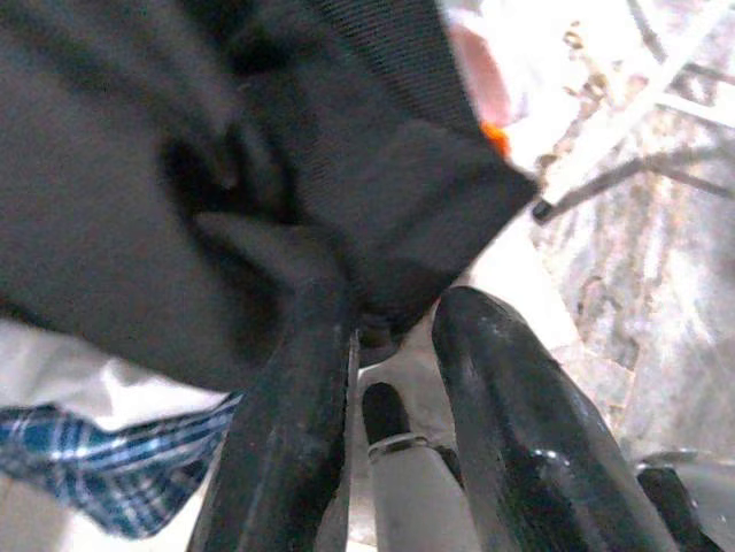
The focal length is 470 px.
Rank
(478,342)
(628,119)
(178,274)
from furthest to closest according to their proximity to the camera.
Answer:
1. (628,119)
2. (178,274)
3. (478,342)

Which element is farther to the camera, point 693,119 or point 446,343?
point 693,119

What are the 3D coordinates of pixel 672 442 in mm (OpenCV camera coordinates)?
(493, 271, 776)

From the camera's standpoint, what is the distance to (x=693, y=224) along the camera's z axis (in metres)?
0.85

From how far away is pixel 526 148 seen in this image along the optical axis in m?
0.87

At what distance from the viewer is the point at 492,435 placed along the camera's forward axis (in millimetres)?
62

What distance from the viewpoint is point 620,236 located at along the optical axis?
0.84 metres

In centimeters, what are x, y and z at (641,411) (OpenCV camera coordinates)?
(44.6, 22.2, 78.3)

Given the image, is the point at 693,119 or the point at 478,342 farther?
the point at 693,119

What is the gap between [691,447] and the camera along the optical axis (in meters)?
0.77

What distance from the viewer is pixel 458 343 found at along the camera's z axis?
0.246ft

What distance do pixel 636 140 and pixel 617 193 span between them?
4.59 inches

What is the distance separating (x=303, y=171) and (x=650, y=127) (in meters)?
0.97

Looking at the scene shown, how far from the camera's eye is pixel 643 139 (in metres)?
0.88

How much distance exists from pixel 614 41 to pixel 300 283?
106.8 centimetres

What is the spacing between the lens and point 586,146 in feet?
2.86

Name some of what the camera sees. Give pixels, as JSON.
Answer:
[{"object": "black garment", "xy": [172, 138]}]

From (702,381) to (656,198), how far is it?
32.9 cm
